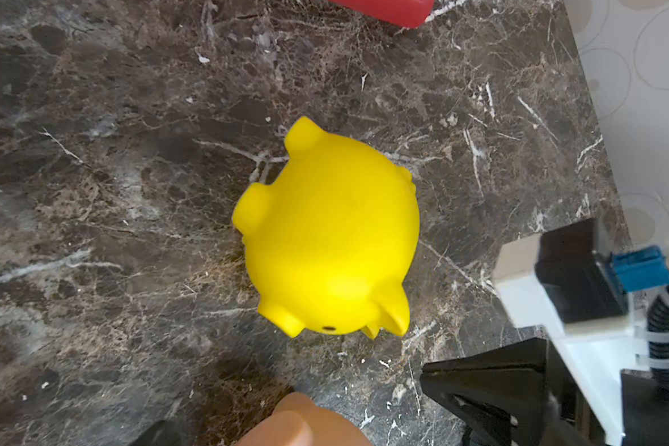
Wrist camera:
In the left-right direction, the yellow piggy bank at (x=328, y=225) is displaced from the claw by 1.7 cm to the left.
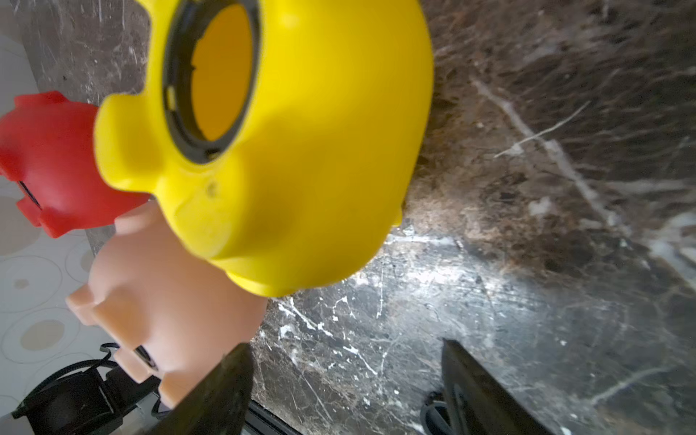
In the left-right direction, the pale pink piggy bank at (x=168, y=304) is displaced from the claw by 10.0 cm to the left.
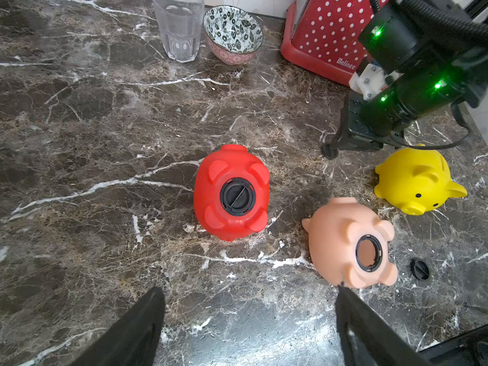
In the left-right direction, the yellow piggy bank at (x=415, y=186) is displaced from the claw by 27.7 cm to the right.
